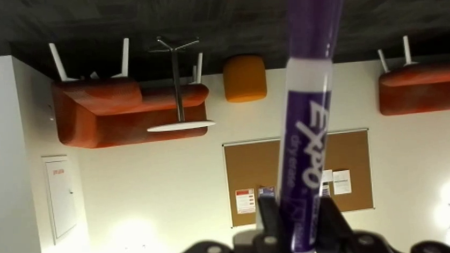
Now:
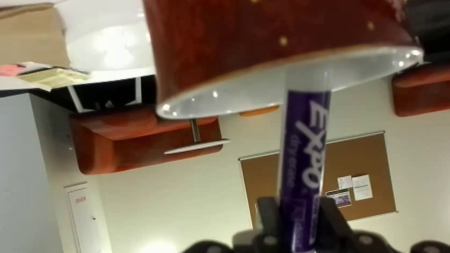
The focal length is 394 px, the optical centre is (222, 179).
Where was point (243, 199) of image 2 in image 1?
[224, 185]
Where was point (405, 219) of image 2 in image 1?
[381, 216]
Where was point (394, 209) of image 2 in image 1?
[371, 205]
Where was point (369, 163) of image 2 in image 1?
[350, 159]
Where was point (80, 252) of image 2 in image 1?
[54, 225]
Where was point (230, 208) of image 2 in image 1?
[210, 193]
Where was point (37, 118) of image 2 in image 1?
[18, 82]
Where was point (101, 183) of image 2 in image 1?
[81, 158]
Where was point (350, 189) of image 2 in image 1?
[330, 183]
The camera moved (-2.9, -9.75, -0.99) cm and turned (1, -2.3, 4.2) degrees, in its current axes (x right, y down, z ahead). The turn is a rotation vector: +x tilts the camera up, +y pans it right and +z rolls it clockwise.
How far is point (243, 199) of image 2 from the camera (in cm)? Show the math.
Same point in image 1: (224, 185)
Lens distortion: small
With the camera's turn undone = (224, 185) rotated by (-1, 2.3, -4.2) degrees = (241, 191)
Shift in y = 191 - 199 = -8 px, too small to triangulate
Depth ~ 469.4 cm
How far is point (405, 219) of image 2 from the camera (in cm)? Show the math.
Same point in image 1: (381, 216)
Lens distortion: small
With the camera's turn undone = (381, 216) rotated by (-1, 2.3, -4.2) degrees = (403, 211)
Shift in y = 211 - 219 = -8 px, too small to triangulate
Depth ~ 483.3 cm
